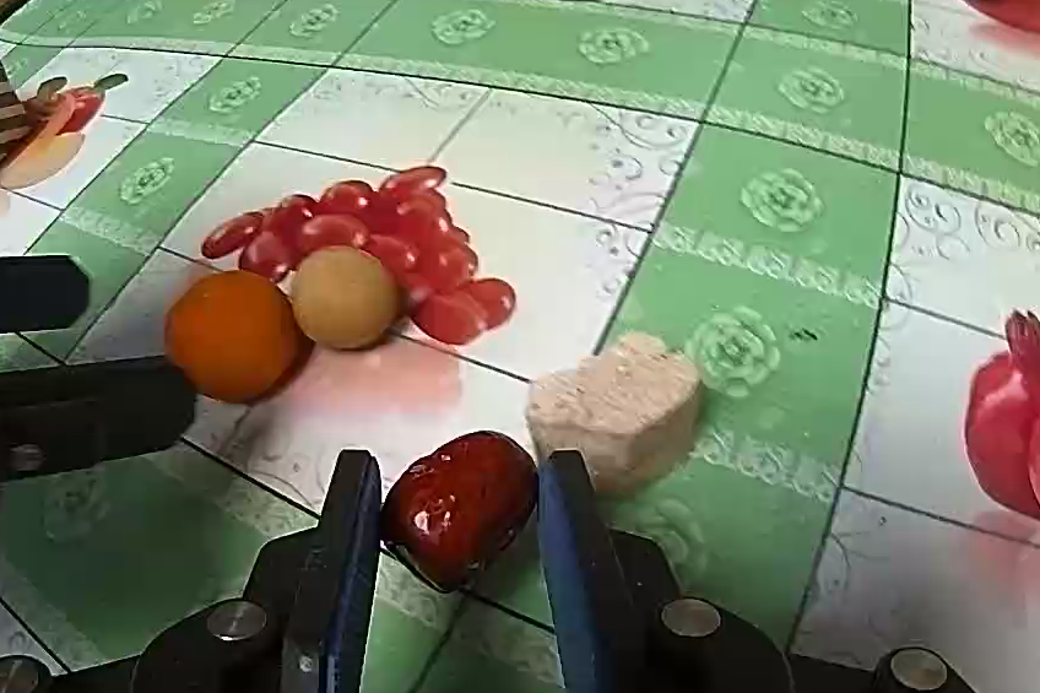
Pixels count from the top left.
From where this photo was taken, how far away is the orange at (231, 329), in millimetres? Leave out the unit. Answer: 161
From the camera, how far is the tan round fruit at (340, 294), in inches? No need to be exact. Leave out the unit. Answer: 6
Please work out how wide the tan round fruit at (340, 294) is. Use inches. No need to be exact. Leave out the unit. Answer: 1
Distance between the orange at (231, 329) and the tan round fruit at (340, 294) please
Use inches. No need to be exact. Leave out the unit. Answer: 1
